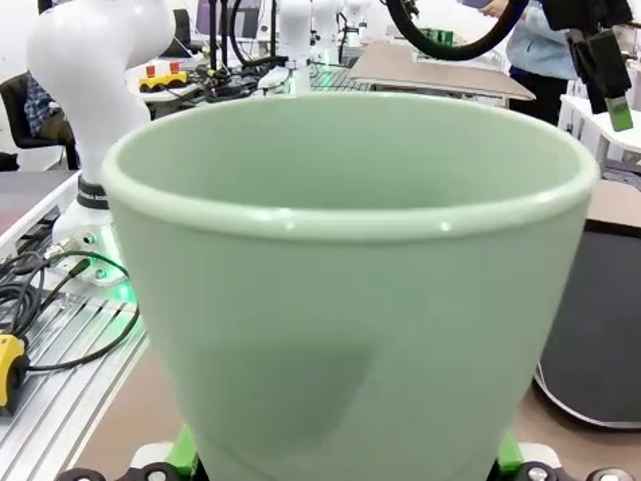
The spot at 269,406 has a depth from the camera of 63mm.
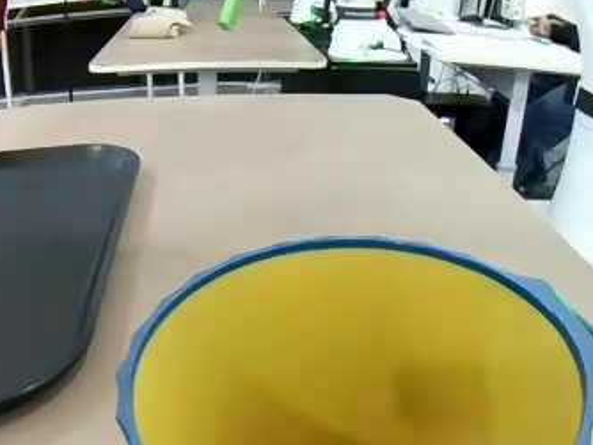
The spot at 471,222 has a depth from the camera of 442mm.
